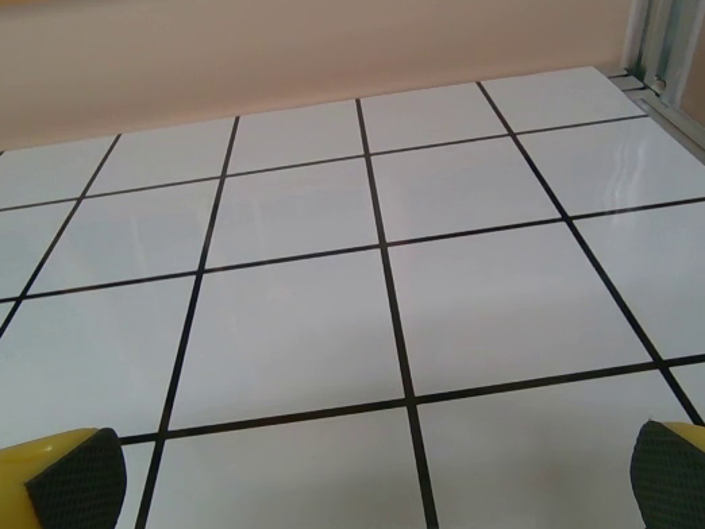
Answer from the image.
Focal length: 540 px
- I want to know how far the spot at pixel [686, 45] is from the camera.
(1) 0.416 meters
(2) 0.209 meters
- 1
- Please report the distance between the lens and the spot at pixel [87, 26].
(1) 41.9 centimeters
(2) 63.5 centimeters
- 1
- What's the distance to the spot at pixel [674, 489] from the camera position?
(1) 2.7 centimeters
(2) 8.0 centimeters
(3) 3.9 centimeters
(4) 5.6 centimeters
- 2
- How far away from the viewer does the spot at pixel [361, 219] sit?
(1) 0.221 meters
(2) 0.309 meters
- 2
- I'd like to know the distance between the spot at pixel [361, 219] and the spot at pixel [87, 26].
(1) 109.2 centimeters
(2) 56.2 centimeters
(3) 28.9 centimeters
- 3
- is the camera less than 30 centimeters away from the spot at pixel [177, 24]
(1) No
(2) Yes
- 1
